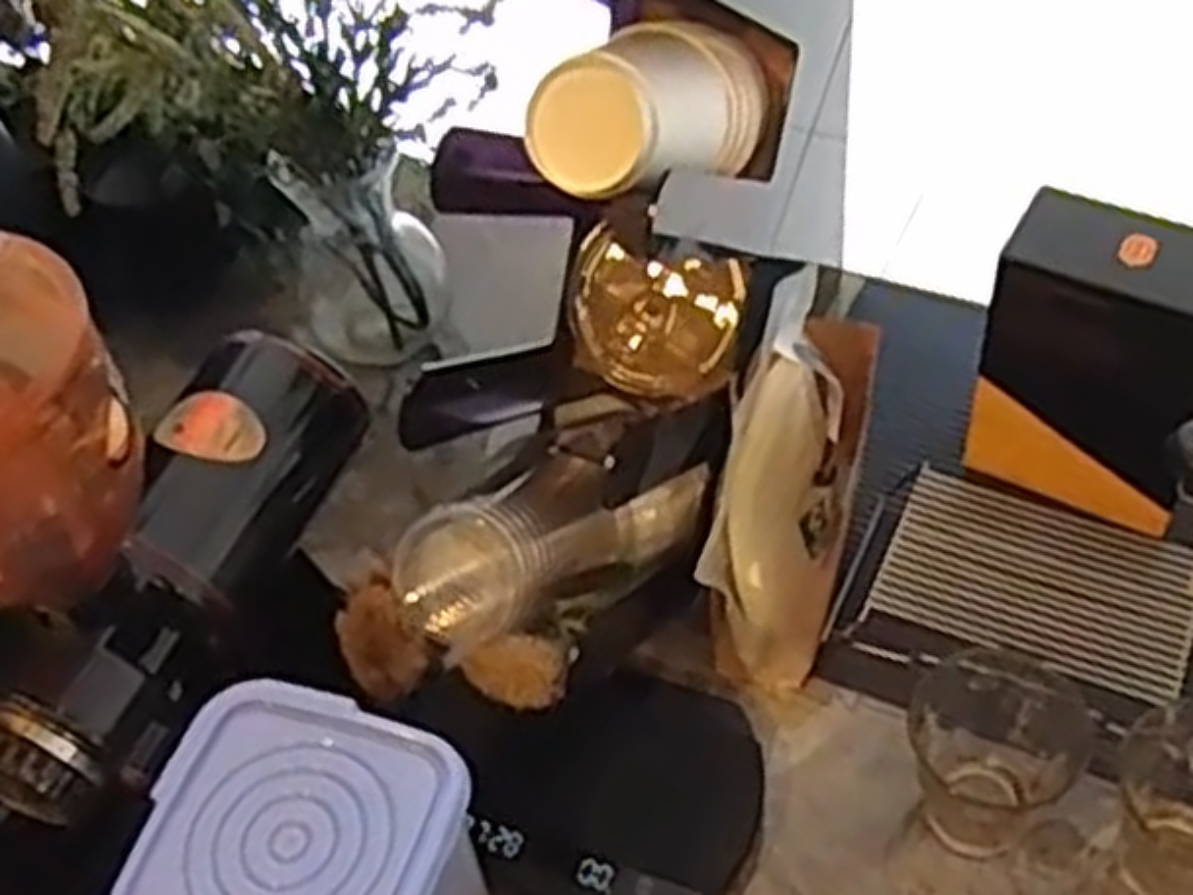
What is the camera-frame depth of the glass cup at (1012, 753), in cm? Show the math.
Opposite edges: (989, 647), (989, 857)
Physical span across the view ≈ 9.9 cm
Span in the image = 857 - 647 = 210 px
Focal length ≈ 1360 px
Depth = focal length × physical span / span in the image = 1360 × 9.9 / 210 = 64.1 cm
